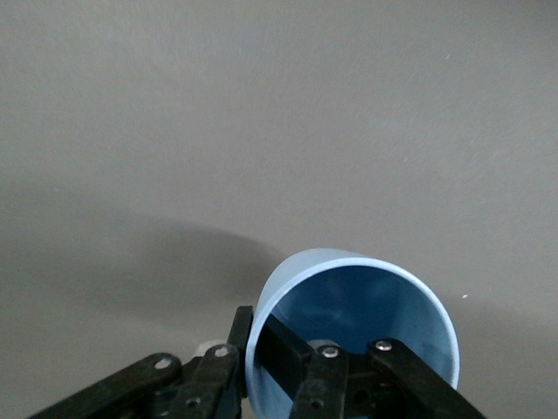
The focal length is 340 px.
- Looking at this photo, is the surface at [109, 205] or the cup at [353, 336] farther from where the picture was taken?
- The surface at [109, 205] is deeper.
